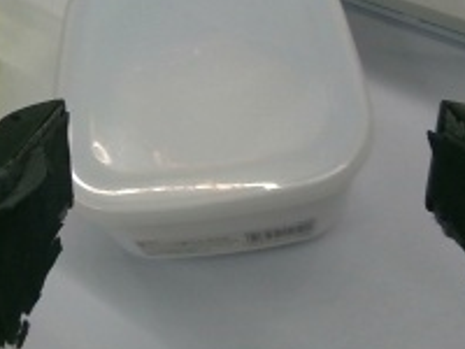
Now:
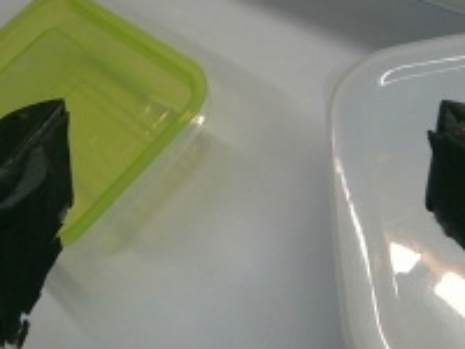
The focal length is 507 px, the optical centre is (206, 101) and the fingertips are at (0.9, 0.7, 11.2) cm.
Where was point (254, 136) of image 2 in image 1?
[41, 60]
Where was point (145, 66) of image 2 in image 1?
out of view
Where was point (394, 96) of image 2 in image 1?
out of view
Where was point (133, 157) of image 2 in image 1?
out of view
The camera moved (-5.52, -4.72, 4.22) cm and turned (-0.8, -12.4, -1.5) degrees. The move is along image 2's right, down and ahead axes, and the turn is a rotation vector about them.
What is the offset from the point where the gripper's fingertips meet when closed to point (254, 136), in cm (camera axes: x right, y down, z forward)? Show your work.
Match in image 1: (41, 60)
Lens distortion: small
Without the rotation = (41, 60) rotated by (0.8, 12.4, 1.5) degrees = (157, 52)
Parallax in x = 157 - 254 = -97 px
Pixels from centre = 157 - 206 = -49 px
Depth = (focal length * move right - pixels from centre * move ahead) / parallax = (507 * (-5.52) - (-49) * 4.22) / (-97) = (-2798.64 - (-206.78)) / (-97) = -2591.86 / (-97) = 26.7 cm
Right of the camera = (x - centre x) * depth / focal length = (254 - 206) * 26.7 / 507 = 2.5 cm
Down from the camera = (y - centre y) * depth / focal length = (136 - 101) * 26.7 / 507 = 1.8 cm
From the fingertips = (right, down, depth) - fingertips = (2.5, 1.8, 26.7) - (0.9, 0.7, 11.2) = (1.6, 1.1, 15.5) cm
Between the fingers? no
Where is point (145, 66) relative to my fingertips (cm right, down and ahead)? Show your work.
Match in image 1: out of view, so can't triangulate
Depth ~ 25.5 cm
Right of the camera = (x - centre x) * depth / focal length = (145 - 206) * 25.5 / 507 = -3.1 cm
Down from the camera = (y - centre y) * depth / focal length = (66 - 101) * 25.5 / 507 = -1.8 cm
From the fingertips = (right, down, depth) - fingertips = (-3.1, -1.8, 25.5) - (0.9, 0.7, 11.2) = (-4.0, -2.5, 14.3) cm
Between the fingers? no
